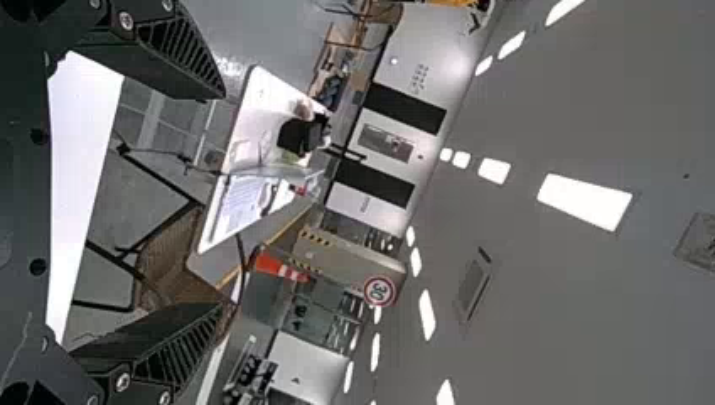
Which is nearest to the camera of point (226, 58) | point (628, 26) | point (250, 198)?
point (250, 198)

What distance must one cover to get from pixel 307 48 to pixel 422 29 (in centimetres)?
631.9

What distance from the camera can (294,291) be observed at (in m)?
9.896

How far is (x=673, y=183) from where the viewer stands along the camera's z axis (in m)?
2.079

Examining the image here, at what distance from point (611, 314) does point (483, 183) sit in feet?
10.972

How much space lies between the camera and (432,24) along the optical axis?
905.7 cm

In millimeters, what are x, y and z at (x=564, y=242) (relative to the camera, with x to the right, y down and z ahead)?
(1637, 331, 2890)

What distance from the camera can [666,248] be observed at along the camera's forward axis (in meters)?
1.957

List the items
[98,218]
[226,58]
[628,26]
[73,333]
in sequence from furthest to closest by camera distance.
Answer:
[628,26], [226,58], [73,333], [98,218]

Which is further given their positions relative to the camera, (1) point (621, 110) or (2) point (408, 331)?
(2) point (408, 331)

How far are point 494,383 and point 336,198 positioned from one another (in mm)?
6950

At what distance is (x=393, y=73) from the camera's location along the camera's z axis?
9.207 m

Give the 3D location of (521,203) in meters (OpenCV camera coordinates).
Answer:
(1.741, 0.029, 3.877)

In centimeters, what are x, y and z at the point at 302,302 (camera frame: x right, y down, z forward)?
(-151.2, 278.2, 991.9)

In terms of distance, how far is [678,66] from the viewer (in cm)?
240.1

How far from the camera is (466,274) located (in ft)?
15.242

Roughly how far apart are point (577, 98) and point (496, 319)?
2.306 meters

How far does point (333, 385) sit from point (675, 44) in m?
9.913

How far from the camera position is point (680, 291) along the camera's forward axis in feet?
5.889

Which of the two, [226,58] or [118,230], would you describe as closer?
[118,230]

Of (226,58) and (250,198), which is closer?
(250,198)

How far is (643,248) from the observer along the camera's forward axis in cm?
211.2

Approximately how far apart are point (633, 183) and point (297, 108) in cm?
224.7
